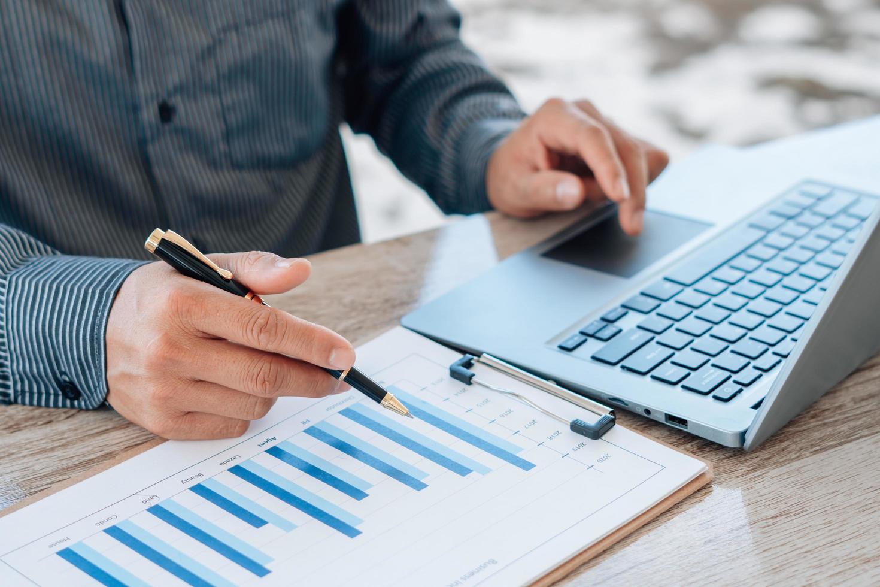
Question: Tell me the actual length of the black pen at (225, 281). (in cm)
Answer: About 13.9 cm

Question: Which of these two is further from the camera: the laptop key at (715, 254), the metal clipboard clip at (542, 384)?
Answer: The laptop key

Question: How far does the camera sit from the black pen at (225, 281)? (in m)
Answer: About 0.580 m

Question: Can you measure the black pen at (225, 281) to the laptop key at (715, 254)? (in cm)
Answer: About 27.3 cm

